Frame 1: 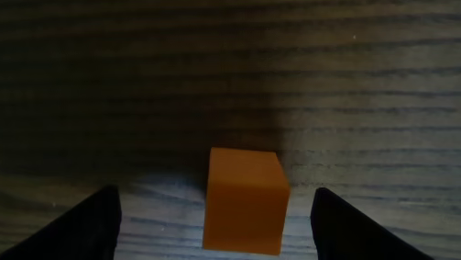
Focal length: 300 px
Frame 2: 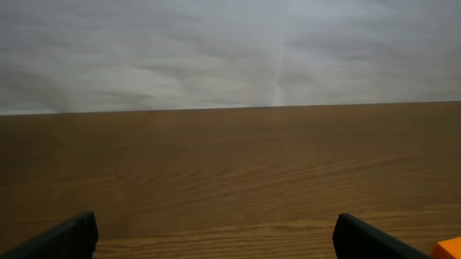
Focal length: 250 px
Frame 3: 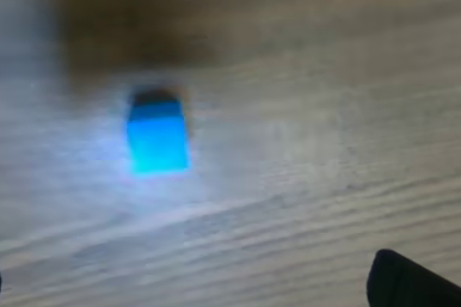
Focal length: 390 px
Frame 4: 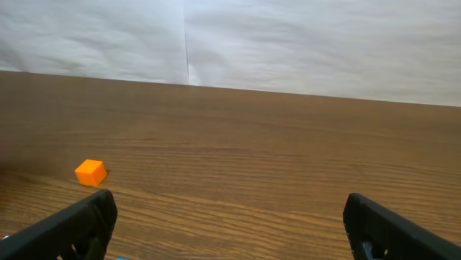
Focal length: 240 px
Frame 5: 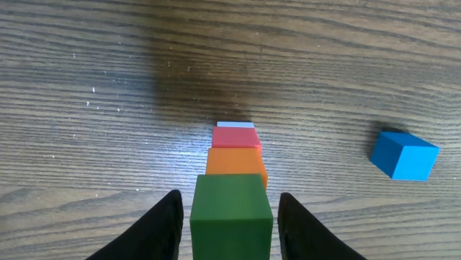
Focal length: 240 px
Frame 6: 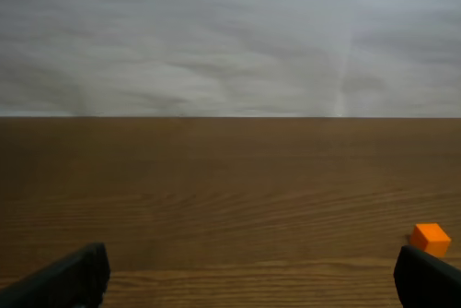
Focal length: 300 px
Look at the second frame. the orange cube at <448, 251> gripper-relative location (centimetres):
right 19.4 / down 10.4 / forward 8.5
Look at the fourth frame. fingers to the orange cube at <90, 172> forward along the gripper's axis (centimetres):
18.7
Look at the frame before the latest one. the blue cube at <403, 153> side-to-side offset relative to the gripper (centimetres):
right 11.4
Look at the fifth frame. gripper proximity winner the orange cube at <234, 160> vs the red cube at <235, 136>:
orange cube
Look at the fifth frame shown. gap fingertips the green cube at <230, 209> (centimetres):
2.5
